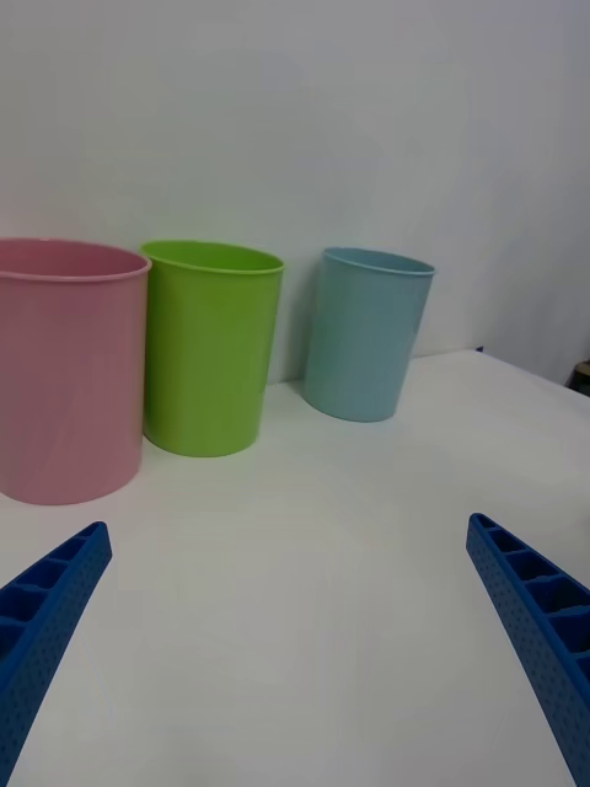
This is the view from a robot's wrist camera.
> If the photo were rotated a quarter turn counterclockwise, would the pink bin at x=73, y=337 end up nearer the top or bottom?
Bottom
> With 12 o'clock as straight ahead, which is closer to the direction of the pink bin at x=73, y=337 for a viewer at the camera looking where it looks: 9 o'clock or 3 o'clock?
9 o'clock
